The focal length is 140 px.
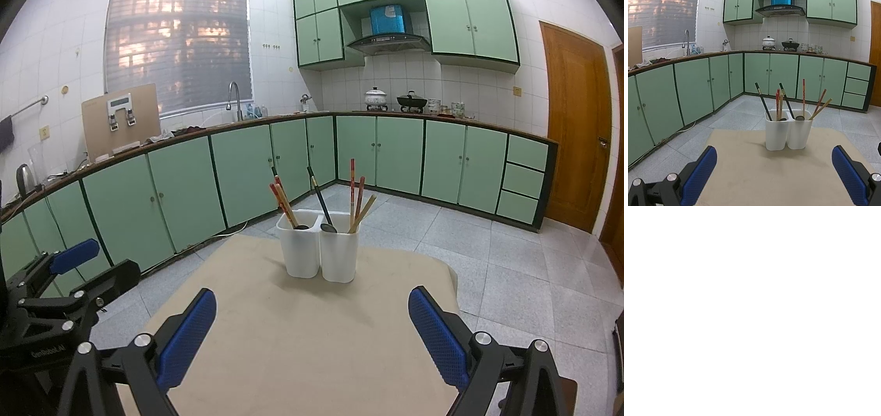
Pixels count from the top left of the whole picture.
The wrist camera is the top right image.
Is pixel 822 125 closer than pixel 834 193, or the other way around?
pixel 834 193

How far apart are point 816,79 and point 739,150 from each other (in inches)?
73.54

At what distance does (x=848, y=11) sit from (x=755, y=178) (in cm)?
233.6

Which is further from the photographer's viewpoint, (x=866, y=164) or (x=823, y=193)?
(x=866, y=164)

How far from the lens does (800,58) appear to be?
78.48 inches

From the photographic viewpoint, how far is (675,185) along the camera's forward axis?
0.068 m

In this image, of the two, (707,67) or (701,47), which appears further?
(701,47)

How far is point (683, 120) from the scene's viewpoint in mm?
1463

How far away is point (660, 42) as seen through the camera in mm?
1467

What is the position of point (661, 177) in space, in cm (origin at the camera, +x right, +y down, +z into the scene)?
(-77.7, 56.9, 86.5)

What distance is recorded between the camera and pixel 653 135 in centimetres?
111.0

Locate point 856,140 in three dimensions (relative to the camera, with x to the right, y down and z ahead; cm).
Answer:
(106.3, 39.8, 121.7)

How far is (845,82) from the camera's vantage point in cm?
179.0

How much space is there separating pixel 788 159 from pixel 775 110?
0.549 ft

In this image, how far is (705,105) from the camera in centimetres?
173.6

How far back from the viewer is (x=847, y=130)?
1407mm

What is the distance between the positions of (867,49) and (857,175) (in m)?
2.793
